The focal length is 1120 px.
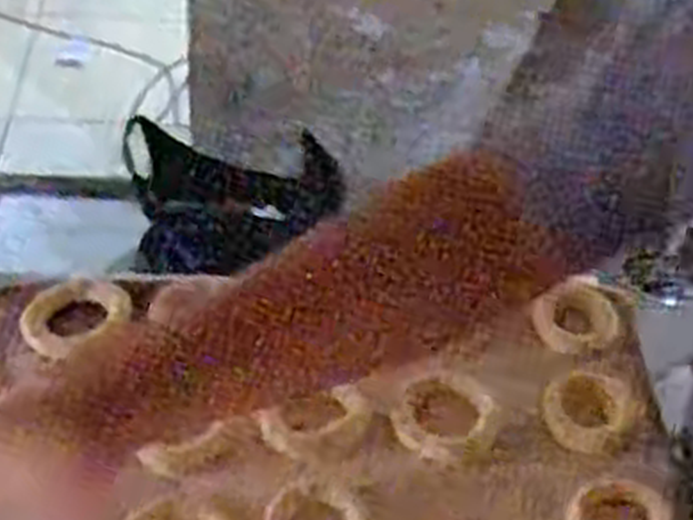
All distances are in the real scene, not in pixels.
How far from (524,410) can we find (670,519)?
10.6 cm

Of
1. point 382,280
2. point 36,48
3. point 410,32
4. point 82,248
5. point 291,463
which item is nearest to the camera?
point 291,463

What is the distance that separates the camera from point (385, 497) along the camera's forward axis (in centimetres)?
62.5

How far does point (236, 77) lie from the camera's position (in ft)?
6.277

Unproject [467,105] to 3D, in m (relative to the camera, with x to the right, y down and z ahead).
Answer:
(0.203, -0.258, 1.866)

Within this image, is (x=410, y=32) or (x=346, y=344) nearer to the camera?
(x=346, y=344)

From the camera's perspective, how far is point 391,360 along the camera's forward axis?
0.691 m

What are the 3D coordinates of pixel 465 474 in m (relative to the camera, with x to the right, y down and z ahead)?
(0.068, 0.123, 0.635)

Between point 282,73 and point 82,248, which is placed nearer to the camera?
point 282,73

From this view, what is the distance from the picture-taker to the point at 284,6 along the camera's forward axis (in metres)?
1.852

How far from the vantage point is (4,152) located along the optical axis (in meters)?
2.309

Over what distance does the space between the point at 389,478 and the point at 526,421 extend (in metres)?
0.090

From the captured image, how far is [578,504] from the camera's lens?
0.621 meters

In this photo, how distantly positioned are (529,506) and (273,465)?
0.482 feet

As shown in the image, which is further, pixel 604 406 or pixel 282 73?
pixel 282 73

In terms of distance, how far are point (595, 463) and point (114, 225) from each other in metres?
1.758

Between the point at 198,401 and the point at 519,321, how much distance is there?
20.2 cm

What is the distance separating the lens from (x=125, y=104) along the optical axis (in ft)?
7.676

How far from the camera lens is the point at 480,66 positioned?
1.835 metres

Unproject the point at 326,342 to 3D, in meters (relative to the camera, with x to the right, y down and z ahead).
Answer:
(-0.012, 0.052, 0.701)

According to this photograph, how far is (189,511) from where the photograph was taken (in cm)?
61.6

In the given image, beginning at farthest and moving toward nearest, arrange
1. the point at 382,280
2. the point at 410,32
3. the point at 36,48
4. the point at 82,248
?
the point at 36,48 > the point at 82,248 > the point at 410,32 > the point at 382,280

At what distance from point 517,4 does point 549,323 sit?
1.204 meters
